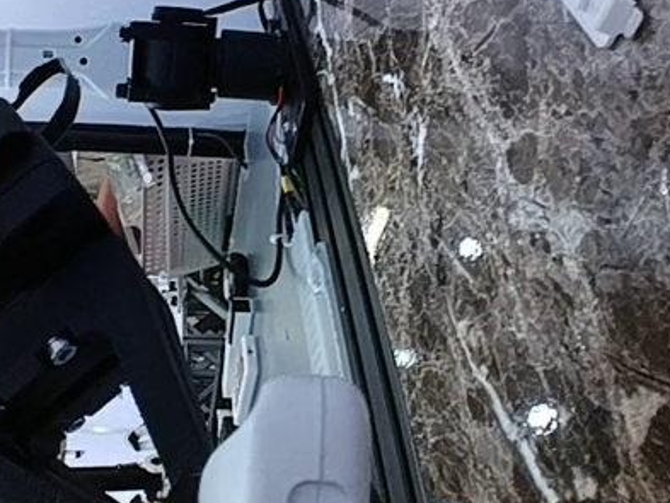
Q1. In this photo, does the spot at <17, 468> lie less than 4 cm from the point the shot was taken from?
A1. Nope

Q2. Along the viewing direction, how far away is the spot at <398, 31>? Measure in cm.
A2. 26.9 cm

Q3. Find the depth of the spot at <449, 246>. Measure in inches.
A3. 8.7 in

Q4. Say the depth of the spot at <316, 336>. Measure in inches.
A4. 15.6 in

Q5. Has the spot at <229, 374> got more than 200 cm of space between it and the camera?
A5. Nope

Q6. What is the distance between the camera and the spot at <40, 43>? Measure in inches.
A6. 15.4 in

